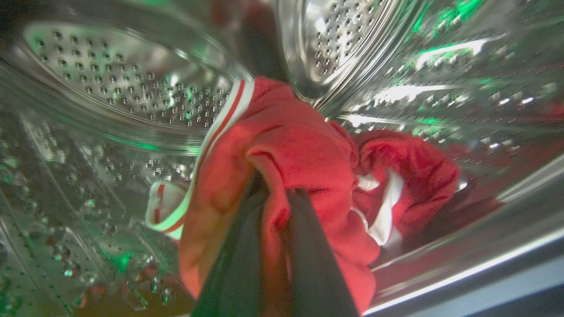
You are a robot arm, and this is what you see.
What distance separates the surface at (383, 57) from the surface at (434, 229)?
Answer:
approximately 11.0 inches
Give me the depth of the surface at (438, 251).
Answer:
approximately 6.2 inches
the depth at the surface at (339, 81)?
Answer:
approximately 15.1 inches
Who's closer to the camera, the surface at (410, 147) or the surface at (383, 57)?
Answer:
the surface at (410, 147)
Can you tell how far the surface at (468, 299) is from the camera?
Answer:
approximately 5.2 inches
